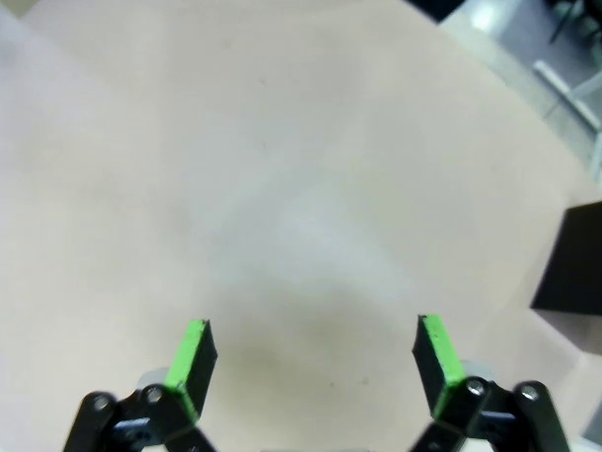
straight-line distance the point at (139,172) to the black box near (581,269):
0.371 m
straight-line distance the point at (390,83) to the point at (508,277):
0.201 m
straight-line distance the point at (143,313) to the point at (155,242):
0.055 m
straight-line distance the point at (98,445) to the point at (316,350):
0.206 m
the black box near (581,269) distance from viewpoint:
0.236 m
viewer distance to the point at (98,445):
0.067 m
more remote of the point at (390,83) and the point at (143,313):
the point at (390,83)
